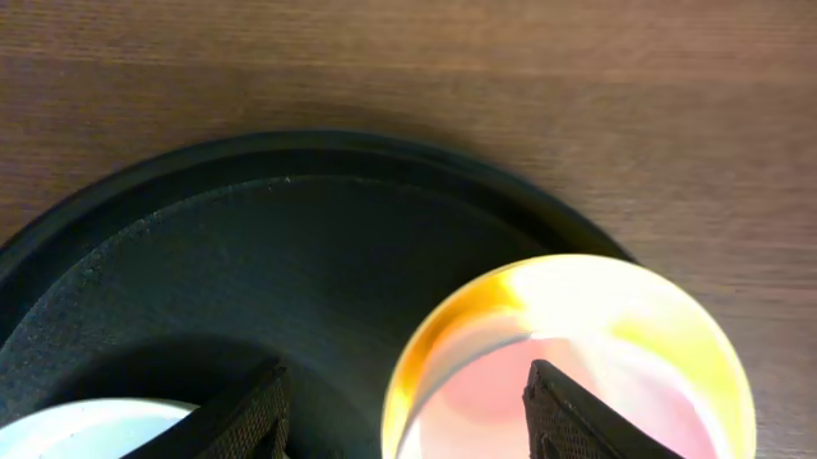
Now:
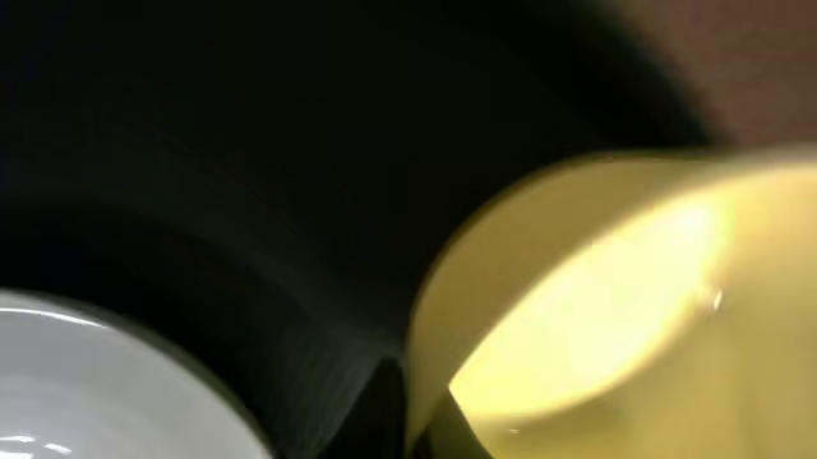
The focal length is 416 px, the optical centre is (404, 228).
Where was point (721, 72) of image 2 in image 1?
[645, 195]
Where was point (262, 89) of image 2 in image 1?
[308, 248]
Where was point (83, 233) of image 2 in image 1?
[193, 357]
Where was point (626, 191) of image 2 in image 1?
hidden
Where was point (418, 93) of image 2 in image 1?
[415, 239]
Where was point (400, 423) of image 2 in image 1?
on the gripper
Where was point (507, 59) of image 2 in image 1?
[476, 209]
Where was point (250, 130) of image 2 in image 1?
[302, 276]
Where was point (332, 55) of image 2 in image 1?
[354, 221]
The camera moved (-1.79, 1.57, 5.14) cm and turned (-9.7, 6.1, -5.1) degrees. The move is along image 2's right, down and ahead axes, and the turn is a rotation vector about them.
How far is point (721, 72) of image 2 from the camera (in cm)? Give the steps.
Same point in image 1: (645, 195)
Lens distortion: small
Corrected for the turn = (645, 195) rotated by (9.7, -6.1, 5.1) degrees = (599, 146)
Parallax in x = 599 - 721 = -122 px
Pixels from centre = 599 - 404 = 195 px
Depth = (focal length · move right - pixels from centre · move ahead) / parallax = (416 · (-1.79) - 195 · 5.14) / (-122) = (-744.64 - 1002.3) / (-122) = -1746.94 / (-122) = 14.3 cm
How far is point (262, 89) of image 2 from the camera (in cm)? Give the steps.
Same point in image 1: (308, 248)
Lens distortion: small
Corrected for the turn = (308, 248) rotated by (9.7, -6.1, 5.1) degrees = (261, 166)
Parallax in y = 166 - 89 = 77 px
Pixels from centre = 166 - 228 = -62 px
Depth = (focal length · move down - pixels from centre · move ahead) / parallax = (416 · 1.57 - (-62) · 5.14) / 77 = (653.12 - (-318.68)) / 77 = 971.8 / 77 = 12.6 cm
